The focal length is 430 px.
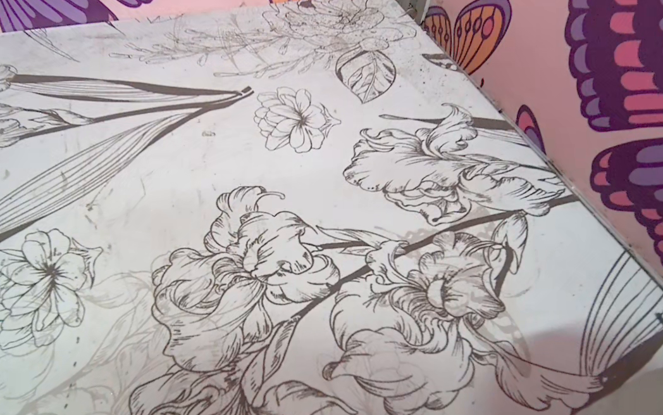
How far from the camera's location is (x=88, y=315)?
7.04 inches

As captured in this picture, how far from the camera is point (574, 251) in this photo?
246 millimetres

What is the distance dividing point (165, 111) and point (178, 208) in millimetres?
85

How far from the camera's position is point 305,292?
20.6 cm

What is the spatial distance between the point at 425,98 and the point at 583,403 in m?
0.201

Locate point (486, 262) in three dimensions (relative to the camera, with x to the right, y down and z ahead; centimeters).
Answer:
(7.6, 2.7, 23.4)

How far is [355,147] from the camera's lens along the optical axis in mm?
280

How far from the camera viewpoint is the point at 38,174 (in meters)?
0.228

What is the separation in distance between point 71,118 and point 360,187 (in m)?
0.193

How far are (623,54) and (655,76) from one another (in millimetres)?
24

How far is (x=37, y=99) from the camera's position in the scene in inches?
10.68

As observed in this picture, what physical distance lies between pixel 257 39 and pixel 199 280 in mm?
223

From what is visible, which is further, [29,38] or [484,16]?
[484,16]

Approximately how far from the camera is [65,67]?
0.298 metres

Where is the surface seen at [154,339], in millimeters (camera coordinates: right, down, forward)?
(-79, 55, 177)

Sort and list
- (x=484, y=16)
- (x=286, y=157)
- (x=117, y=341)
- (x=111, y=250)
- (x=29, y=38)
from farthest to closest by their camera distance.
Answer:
(x=484, y=16) → (x=29, y=38) → (x=286, y=157) → (x=111, y=250) → (x=117, y=341)

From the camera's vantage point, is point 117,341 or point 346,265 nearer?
point 117,341

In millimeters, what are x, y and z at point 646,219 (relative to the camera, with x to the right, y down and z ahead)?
(193, 9, 305)

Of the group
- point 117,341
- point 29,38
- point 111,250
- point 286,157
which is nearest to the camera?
point 117,341

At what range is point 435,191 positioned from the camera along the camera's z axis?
26.3cm

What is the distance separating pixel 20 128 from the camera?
0.823 feet

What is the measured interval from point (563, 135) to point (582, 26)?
0.226 ft

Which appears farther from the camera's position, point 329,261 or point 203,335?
point 329,261
